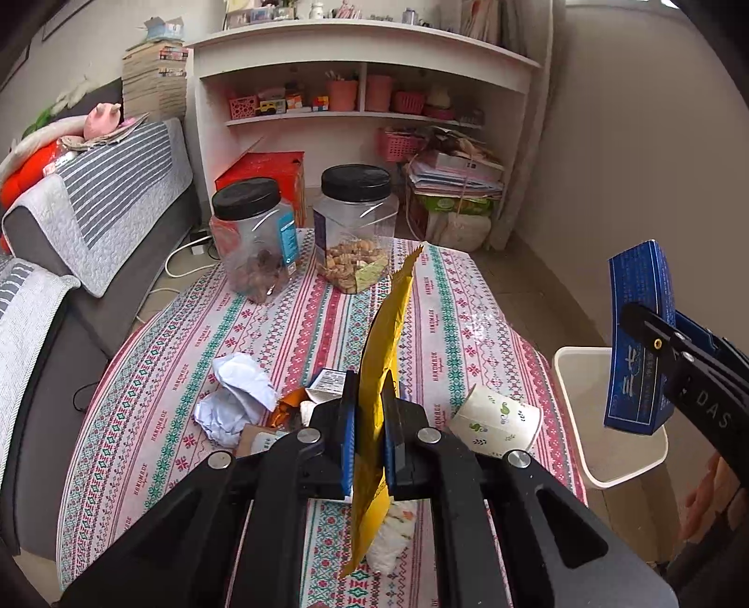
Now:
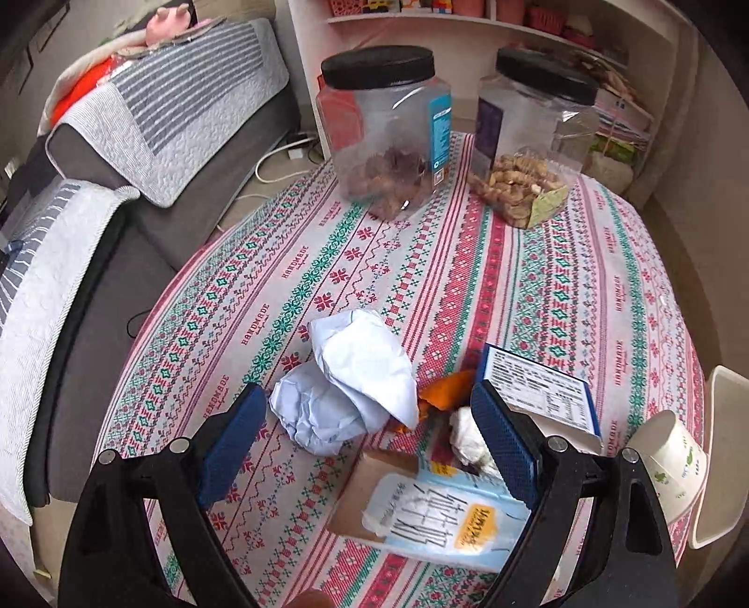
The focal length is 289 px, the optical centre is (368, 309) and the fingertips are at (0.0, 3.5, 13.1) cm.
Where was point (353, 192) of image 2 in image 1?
[238, 286]
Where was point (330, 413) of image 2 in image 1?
[230, 414]
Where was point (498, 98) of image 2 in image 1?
[324, 209]
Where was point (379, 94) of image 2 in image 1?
[245, 221]
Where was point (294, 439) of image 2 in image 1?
[211, 438]
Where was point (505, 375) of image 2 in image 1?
[329, 381]
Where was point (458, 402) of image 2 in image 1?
[301, 399]
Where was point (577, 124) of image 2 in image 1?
[382, 211]
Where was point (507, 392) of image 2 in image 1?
[329, 388]
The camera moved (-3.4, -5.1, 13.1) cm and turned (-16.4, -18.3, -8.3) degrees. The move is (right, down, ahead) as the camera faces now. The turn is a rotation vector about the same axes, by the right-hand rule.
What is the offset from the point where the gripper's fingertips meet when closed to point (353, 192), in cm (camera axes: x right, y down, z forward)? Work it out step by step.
Same point in image 1: (238, 286)
Lens distortion: too large to triangulate
Depth ≈ 27.7 cm
Right of the camera ≈ -1.6 cm
Down from the camera ≈ -11.9 cm
From the fingertips = (right, down, depth) - fingertips = (-1.6, -11.9, 27.7) - (0.0, 3.5, 13.1) = (-1.6, -15.4, 14.6) cm
If I closed now, would that point be between the fingertips? no
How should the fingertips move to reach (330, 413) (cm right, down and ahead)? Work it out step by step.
Same point in image 1: (230, 414)
Lens distortion: too large to triangulate
Depth ≈ 16.2 cm
Right of the camera ≈ -2.3 cm
Down from the camera ≈ 6.1 cm
From the fingertips = (right, down, depth) - fingertips = (-2.3, 6.1, 16.2) - (0.0, 3.5, 13.1) = (-2.3, 2.6, 3.1) cm
If I closed now, would that point be between the fingertips? no
